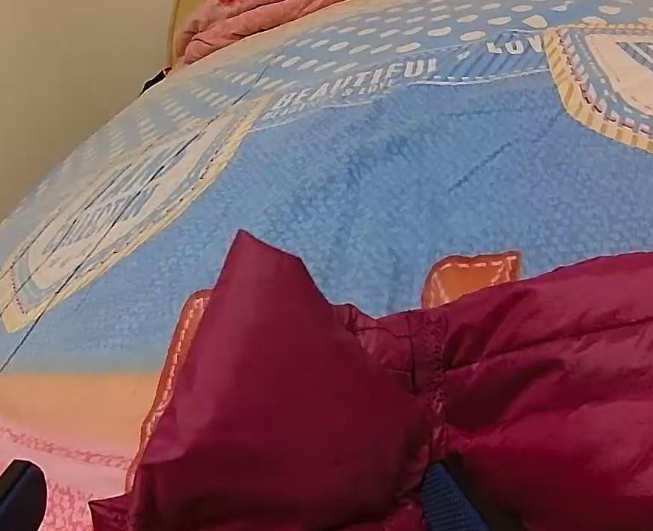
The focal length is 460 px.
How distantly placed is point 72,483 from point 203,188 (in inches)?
9.46

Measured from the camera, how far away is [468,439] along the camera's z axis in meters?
0.101

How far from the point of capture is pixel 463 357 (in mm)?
110

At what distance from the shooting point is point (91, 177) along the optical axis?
57.1 centimetres

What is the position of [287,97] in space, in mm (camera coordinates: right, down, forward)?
(-34, -179, 459)

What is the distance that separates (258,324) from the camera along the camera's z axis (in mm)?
81

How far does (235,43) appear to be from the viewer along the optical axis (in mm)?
1067

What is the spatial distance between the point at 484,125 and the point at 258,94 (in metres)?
0.342

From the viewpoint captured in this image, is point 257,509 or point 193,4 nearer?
point 257,509

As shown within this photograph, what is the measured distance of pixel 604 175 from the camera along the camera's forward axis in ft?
0.646

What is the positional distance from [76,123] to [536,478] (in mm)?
2153

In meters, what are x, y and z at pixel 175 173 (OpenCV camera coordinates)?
(-0.137, -0.089, 0.403)

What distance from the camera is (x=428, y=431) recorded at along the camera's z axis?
10.2 centimetres

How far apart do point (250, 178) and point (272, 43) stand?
646 mm

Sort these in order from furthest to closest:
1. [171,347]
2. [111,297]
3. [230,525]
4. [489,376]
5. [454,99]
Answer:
1. [454,99]
2. [111,297]
3. [171,347]
4. [489,376]
5. [230,525]

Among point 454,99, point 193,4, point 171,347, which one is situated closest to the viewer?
point 171,347

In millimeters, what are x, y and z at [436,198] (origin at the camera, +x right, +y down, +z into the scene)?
(57, -35, 226)

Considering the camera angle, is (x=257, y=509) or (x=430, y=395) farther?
(x=430, y=395)

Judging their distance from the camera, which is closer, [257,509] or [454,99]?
[257,509]

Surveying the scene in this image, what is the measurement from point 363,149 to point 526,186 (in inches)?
4.49

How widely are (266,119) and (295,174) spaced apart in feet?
0.506

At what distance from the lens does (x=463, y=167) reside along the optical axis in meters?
0.239

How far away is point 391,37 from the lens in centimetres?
53.6
